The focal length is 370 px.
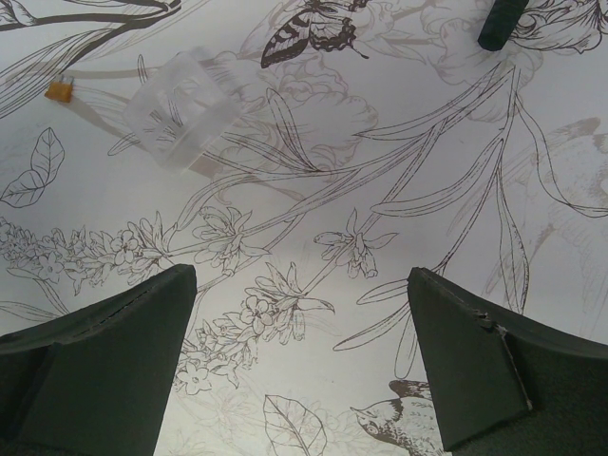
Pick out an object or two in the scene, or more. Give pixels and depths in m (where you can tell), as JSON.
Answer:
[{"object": "small orange fuse", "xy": [60, 90], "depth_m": 0.267}, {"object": "black stick", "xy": [501, 23], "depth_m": 0.192}, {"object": "clear plastic cover", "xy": [181, 108]}]

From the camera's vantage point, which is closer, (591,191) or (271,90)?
(591,191)

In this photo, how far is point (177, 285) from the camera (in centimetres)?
12.8

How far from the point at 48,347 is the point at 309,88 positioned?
199mm

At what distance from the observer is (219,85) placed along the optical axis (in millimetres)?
240

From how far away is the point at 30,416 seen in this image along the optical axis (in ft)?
0.20

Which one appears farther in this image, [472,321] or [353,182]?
[353,182]

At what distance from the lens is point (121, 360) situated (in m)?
0.09

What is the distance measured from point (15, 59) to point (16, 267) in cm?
15.8

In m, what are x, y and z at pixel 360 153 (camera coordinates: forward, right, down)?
(0.217, 0.031, -0.044)

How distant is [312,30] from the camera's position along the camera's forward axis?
0.754ft

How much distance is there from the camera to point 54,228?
0.26 metres

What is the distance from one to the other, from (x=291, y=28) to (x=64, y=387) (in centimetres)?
22.9

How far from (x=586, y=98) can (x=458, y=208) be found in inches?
3.39

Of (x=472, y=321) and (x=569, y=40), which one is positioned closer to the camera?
(x=472, y=321)

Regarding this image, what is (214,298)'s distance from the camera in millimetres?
229

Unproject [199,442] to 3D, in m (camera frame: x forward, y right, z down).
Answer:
(0.224, -0.065, 0.129)

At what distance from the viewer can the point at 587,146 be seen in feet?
0.63
